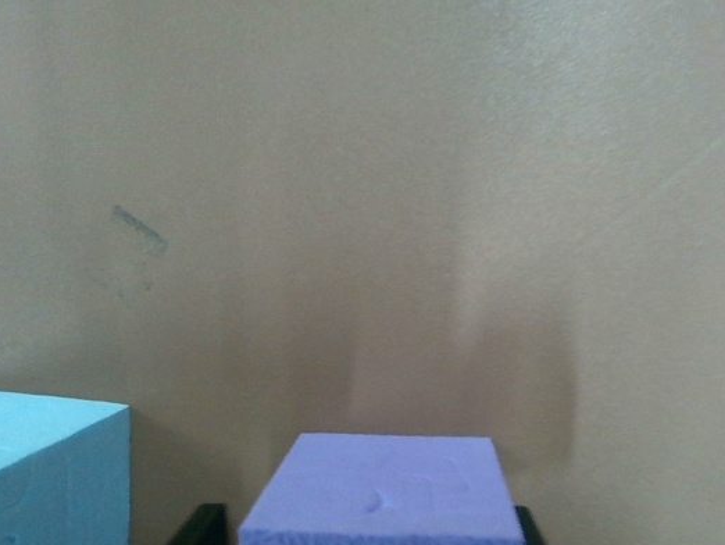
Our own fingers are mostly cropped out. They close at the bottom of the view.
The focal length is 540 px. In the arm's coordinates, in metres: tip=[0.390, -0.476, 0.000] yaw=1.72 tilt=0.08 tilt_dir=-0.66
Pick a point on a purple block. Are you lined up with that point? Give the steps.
Purple block: at (382, 541)
Spot straight below the gripper: (363, 543)
Offset right in the image ≈ 0.010 m
Offset up in the image ≈ 0.026 m
Image right, in the arm's axes = (cos(yaw), sin(yaw)) = (cos(1.72), sin(1.72)) = (-0.149, 0.989)
Image up, in the arm's axes = (-sin(yaw), cos(yaw)) = (-0.989, -0.149)
Move = offset right × image right + offset up × image up = 0.010 × (-0.149, 0.989) + 0.026 × (-0.989, -0.149) = (-0.027, 0.006) m
New position = tip + move = (0.390, -0.476) + (-0.027, 0.006) = (0.363, -0.470) m
Length of the move = √((-0.027)² + 0.006²) = 0.028 m
Lined up (within 0.02 m)? 0.028 ≥ 0.02, so no
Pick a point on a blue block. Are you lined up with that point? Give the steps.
Blue block: at (31, 488)
Spot straight below the gripper: (363, 543)
Offset right in the image ≈ -0.078 m
Offset up in the image ≈ 0.031 m
Image right, in the arm's axes = (cos(yaw), sin(yaw)) = (cos(1.72), sin(1.72)) = (-0.149, 0.989)
Image up, in the arm's axes = (-sin(yaw), cos(yaw)) = (-0.989, -0.149)
Move = offset right × image right + offset up × image up = -0.078 × (-0.149, 0.989) + 0.031 × (-0.989, -0.149) = (-0.019, -0.082) m
New position = tip + move = (0.390, -0.476) + (-0.019, -0.082) = (0.371, -0.558) m
Length of the move = √((-0.019)² + (-0.082)²) = 0.084 m
Lined up (within 0.02 m)? 0.084 ≥ 0.02, so no
